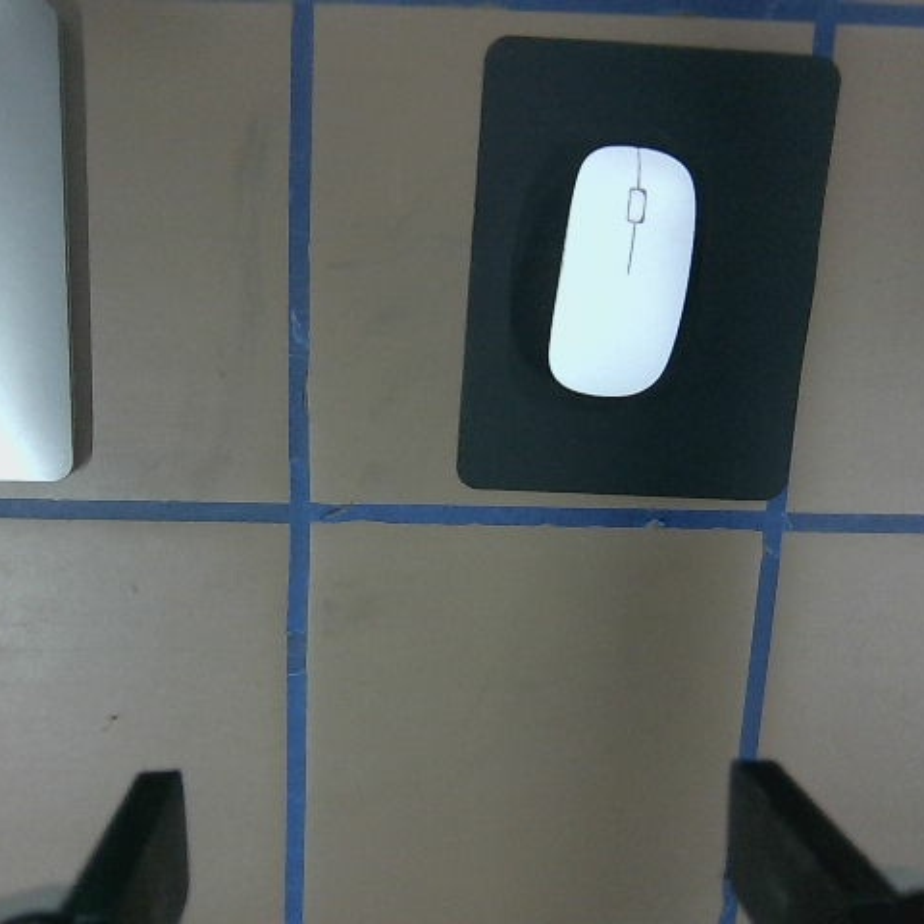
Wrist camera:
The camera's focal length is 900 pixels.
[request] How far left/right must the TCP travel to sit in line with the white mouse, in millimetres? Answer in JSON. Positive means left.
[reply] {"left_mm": -93}
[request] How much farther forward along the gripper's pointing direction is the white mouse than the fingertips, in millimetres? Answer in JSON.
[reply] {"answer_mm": 254}
